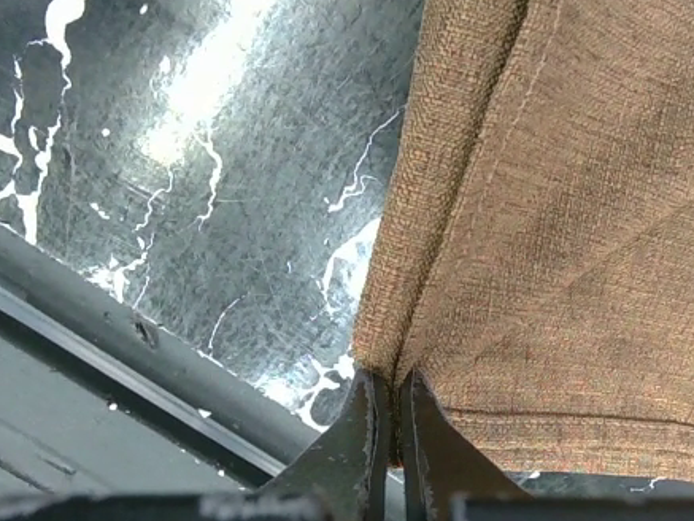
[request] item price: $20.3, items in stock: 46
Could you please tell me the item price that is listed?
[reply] The listed item price is $20.3.
[request] The napkin at pixel 651,202 and the spot at pixel 229,463: distance in mm? Format: JSON
[reply] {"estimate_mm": 182}
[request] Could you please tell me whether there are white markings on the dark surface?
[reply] Yes, the dark surface has white vein-like markings.
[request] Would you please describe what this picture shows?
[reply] A dark gripper is holding the corner of a brown woven cloth over a dark, shiny surface with white vein-like markings.
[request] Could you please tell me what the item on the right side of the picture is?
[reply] A brown woven cloth
[request] Say how much deeper the spot at pixel 320,294 sits than the napkin at pixel 651,202. [mm] Format: JSON
[reply] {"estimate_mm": 43}
